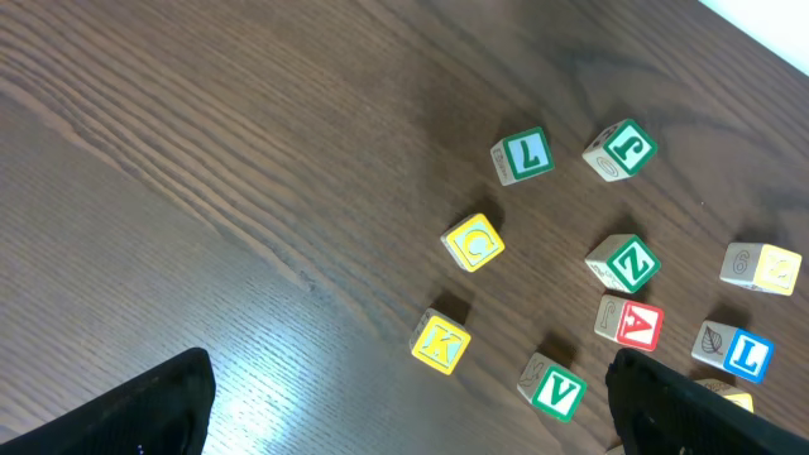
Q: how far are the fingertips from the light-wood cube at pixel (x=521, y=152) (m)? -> 0.217
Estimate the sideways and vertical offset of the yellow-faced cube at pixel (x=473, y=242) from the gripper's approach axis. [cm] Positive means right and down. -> +4.4, +5.7
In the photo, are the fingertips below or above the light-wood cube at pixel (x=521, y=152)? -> below
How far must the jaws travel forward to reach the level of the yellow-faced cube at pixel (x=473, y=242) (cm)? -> 17.2
